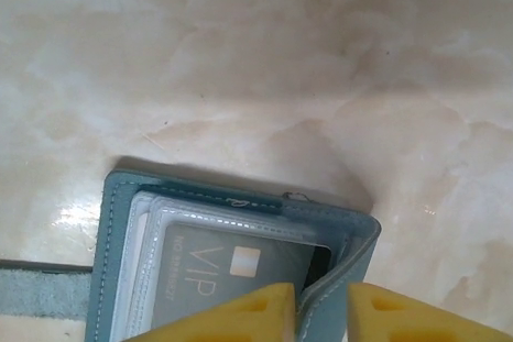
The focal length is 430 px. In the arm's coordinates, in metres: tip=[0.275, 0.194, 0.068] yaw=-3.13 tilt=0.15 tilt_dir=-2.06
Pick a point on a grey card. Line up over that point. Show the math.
Grey card: pixel (210, 266)
Going straight down, the gripper lands at: (307, 186)
Gap right in the picture ≈ -0.034 m
Gap up in the picture ≈ -0.025 m
Picture right, in the arm's axes = (cos(yaw), sin(yaw)) = (cos(-3.13), sin(-3.13)) = (-1.000, -0.012)
Picture up, in the arm's axes = (-sin(yaw), cos(yaw)) = (0.012, -1.000)
Move = gap right × picture right + gap up × picture up = -0.034 × (-1.000, -0.012) + (-0.025) × (0.012, -1.000) = (0.034, 0.025) m
Target = tip + move = (0.275, 0.194) + (0.034, 0.025) = (0.309, 0.219) m
Distance to move = √(0.034² + 0.025²) = 0.042 m
Lined up to begin with (within 0.02 m)? 0.042 ≥ 0.02, so no
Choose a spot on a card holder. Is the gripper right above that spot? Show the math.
Card holder: pixel (178, 240)
Going straight down, the gripper lands at: (307, 186)
Gap right in the picture ≈ -0.043 m
Gap up in the picture ≈ -0.015 m
Picture right, in the arm's axes = (cos(yaw), sin(yaw)) = (cos(-3.13), sin(-3.13)) = (-1.000, -0.012)
Picture up, in the arm's axes = (-sin(yaw), cos(yaw)) = (0.012, -1.000)
Move = gap right × picture right + gap up × picture up = -0.043 × (-1.000, -0.012) + (-0.015) × (0.012, -1.000) = (0.043, 0.016) m
Target = tip + move = (0.275, 0.194) + (0.043, 0.016) = (0.318, 0.210) m
Distance to move = √(0.043² + 0.016²) = 0.046 m
Lined up (within 0.02 m)? 0.046 ≥ 0.02, so no
